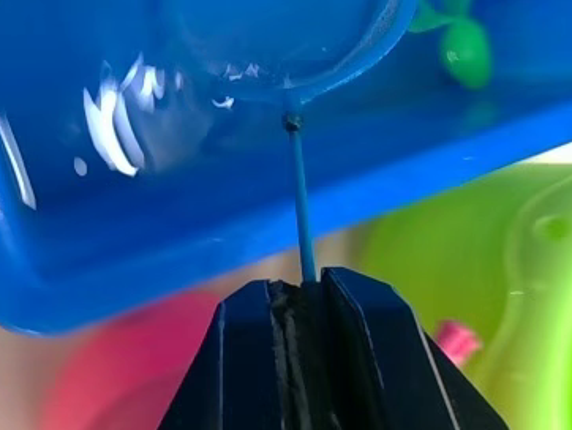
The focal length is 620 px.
The estimated depth of the surface at (190, 33) from the camera is 16.4 centimeters.
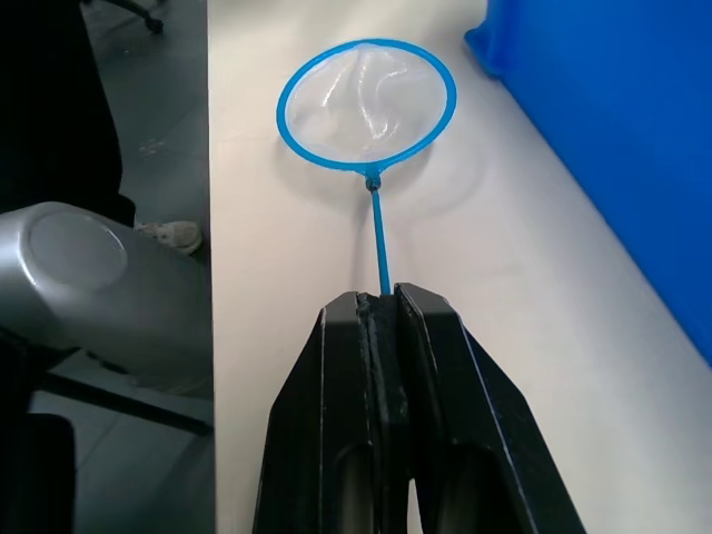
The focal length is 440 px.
The estimated depth of the surface at (399, 129) from the camera is 16.8 centimeters.
